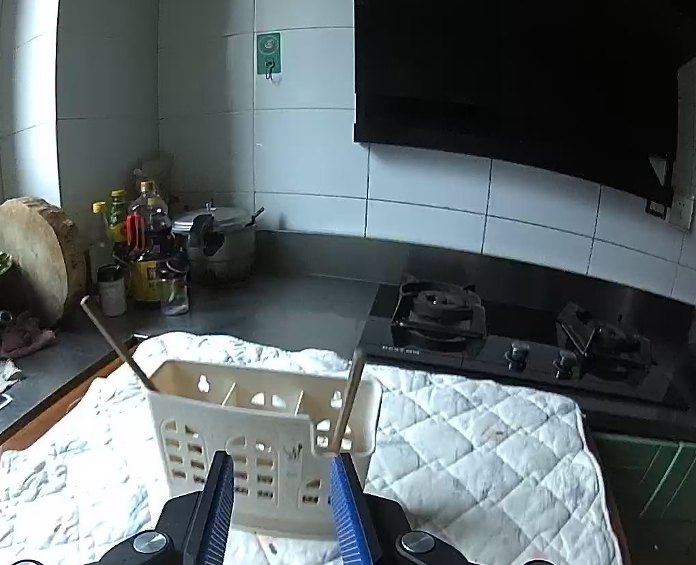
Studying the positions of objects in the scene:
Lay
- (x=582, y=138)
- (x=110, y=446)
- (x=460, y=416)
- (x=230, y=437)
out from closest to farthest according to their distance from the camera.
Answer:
1. (x=230, y=437)
2. (x=110, y=446)
3. (x=460, y=416)
4. (x=582, y=138)

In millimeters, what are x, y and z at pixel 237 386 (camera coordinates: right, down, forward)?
(-97, 91, 355)

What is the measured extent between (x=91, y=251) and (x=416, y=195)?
2.743 ft

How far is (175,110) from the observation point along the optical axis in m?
1.153

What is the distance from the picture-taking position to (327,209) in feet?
3.849

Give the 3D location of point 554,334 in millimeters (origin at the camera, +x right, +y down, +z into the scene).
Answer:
(529, 107, 973)

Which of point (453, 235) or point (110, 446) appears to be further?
point (453, 235)

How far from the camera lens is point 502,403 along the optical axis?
58.1 cm

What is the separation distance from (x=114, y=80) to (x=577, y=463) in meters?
1.304

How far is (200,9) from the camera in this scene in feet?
3.426

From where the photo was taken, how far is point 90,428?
1.442 ft

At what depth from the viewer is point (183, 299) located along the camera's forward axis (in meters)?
0.875

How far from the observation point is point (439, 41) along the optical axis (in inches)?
35.42

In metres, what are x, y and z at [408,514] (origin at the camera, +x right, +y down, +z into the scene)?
(0.069, 0.227, 0.372)

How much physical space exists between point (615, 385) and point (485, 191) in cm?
59.0

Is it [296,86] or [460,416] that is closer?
[460,416]

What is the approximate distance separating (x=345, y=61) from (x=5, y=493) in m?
1.175

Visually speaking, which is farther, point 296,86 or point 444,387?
point 296,86

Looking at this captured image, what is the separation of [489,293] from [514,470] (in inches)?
28.69

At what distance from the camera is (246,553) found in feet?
0.995

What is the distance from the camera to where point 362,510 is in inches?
3.63

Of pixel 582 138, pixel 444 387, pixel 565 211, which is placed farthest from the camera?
pixel 565 211

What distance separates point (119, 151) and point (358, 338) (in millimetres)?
826
